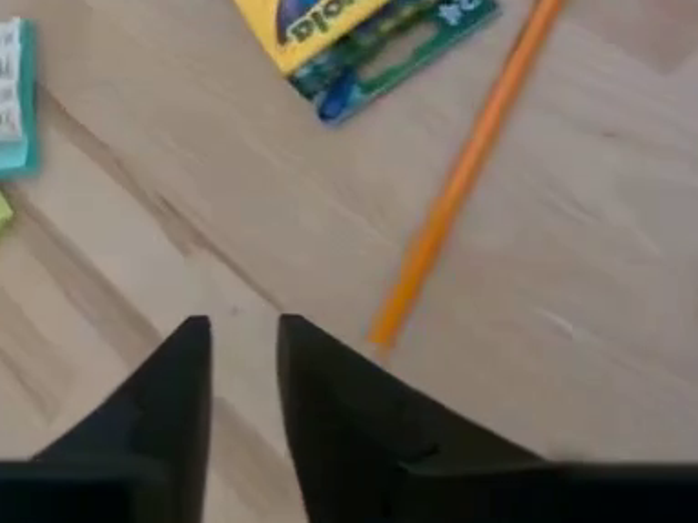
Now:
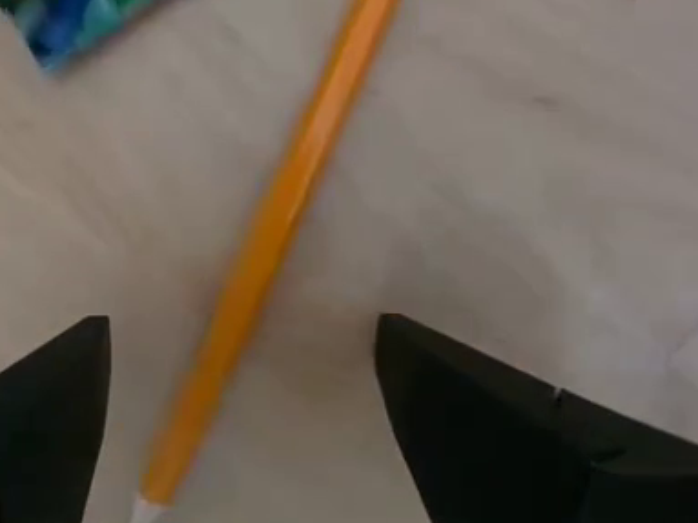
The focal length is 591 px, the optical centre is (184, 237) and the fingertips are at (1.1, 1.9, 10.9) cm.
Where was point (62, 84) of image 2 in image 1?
[335, 132]
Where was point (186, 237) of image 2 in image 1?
[399, 211]
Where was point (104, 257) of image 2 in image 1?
[357, 224]
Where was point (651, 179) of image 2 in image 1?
[683, 176]
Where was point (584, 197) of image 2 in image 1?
[637, 187]
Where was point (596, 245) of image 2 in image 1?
[646, 214]
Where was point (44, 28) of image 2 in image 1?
[326, 105]
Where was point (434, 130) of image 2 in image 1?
[543, 153]
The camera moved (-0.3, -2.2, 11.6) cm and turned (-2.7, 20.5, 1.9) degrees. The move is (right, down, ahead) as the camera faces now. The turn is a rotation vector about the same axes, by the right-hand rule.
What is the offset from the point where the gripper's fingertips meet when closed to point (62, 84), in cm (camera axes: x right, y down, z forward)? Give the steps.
Same point in image 1: (335, 132)
Lens distortion: small
Corrected for the turn = (335, 132) rotated by (2.7, -20.5, -1.9) degrees = (117, 104)
Shift in x = 117 − 62 = 55 px
Pixels from centre = 117 − 184 = -67 px
Depth = (focal length × move right − pixels from centre × move ahead) / shift = (591 × (-0.3) − (-67) × 11.6) / 55 = (-177.3 − (-777.2)) / 55 = 599.9 / 55 = 10.9 cm
Right of the camera = (x − centre x) × depth / focal length = (62 − 184) × 10.9 / 591 = -2.3 cm
Down from the camera = (y − centre y) × depth / focal length = (84 − 237) × 10.9 / 591 = -2.8 cm
Offset = (right, down, depth) − fingertips = (-2.3, -2.8, 10.9) − (1.1, 1.9, 10.9) = (-3.4, -4.7, 0.0) cm
Is that point where the fingertips would close? no
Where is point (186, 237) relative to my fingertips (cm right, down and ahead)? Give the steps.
Same point in image 1: (399, 211)
Lens distortion: small
Corrected for the turn = (399, 211) rotated by (2.7, -20.5, -1.9) degrees = (178, 182)
Shift in y = 182 − 237 = -55 px
Pixels from centre = 182 − 237 = -55 px
Depth = (focal length × move down − pixels from centre × move ahead) / shift = (591 × (-2.2) − (-55) × 11.6) / (-55) = (-1300.2 − (-638)) / (-55) = -662.2 / (-55) = 12.0 cm
Right of the camera = (x − centre x) × depth / focal length = (186 − 184) × 12.0 / 591 = 0.0 cm
Down from the camera = (y − centre y) × depth / focal length = (237 − 237) × 12.0 / 591 = 0.0 cm
Offset = (right, down, depth) − fingertips = (0.0, 0.0, 12.0) − (1.1, 1.9, 10.9) = (-1.1, -1.9, 1.1) cm
Is that point where the fingertips would close? no
